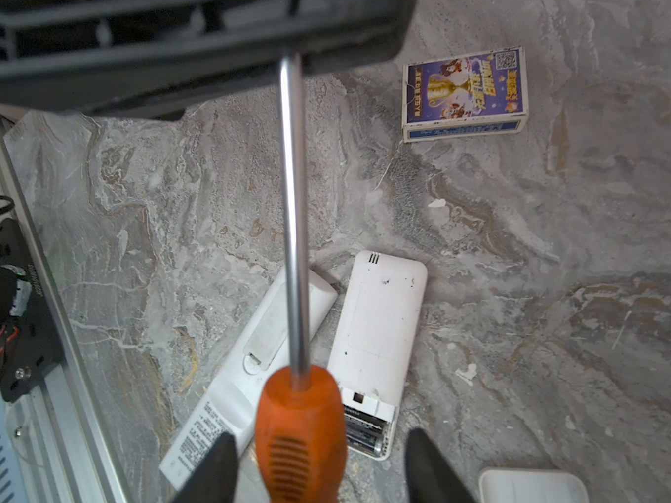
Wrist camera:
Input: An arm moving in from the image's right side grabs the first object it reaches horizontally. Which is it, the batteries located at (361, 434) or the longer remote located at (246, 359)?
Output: the batteries
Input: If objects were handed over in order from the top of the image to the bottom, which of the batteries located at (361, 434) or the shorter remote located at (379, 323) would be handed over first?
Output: the shorter remote
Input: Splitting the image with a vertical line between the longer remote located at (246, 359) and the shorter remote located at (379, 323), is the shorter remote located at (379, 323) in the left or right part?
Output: right
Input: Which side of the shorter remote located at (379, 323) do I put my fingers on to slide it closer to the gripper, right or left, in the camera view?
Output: right
